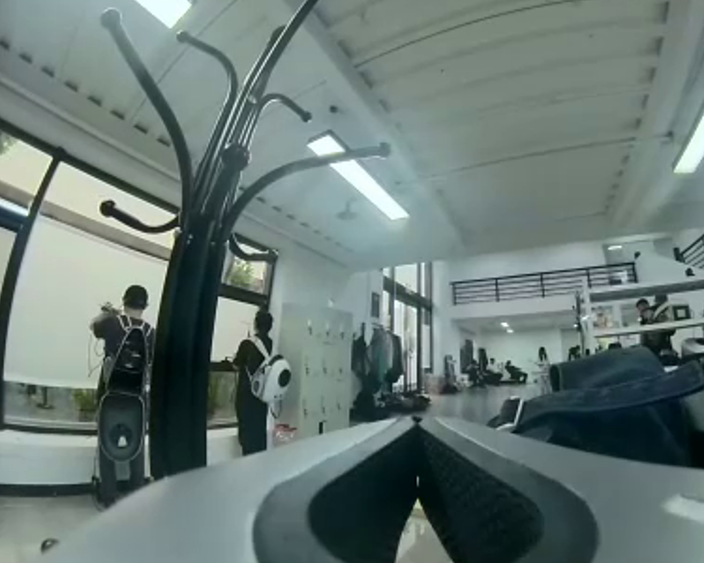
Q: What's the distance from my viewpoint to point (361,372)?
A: 424 centimeters
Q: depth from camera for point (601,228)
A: 256 centimeters
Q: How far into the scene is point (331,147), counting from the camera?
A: 175 centimeters
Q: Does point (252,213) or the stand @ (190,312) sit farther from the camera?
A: point (252,213)
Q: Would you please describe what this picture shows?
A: The picture shows a bright indoor space with a dark coat stand in front, two people wearing backpacks near the windows, pale lockers, hanging clothes, and more people in the background.
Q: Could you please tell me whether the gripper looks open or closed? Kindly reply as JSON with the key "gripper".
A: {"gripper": "closed"}
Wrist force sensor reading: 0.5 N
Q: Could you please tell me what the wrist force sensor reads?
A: 0.5 N
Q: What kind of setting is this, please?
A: A large, white-walled indoor room
